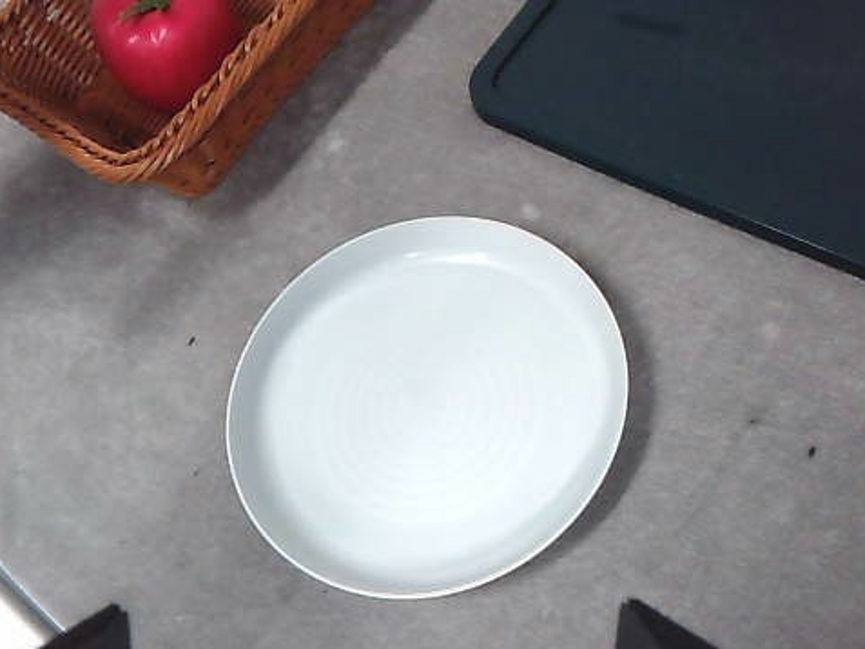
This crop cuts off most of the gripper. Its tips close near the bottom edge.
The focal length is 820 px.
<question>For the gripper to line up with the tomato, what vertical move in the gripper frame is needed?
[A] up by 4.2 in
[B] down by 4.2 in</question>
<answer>A</answer>
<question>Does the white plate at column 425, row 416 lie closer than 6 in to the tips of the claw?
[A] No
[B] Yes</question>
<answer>A</answer>
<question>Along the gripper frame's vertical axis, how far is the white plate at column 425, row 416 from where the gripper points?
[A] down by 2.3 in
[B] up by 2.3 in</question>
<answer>A</answer>
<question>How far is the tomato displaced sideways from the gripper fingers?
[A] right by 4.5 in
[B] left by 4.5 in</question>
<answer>B</answer>
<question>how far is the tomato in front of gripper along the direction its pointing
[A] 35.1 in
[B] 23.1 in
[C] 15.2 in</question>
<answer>C</answer>
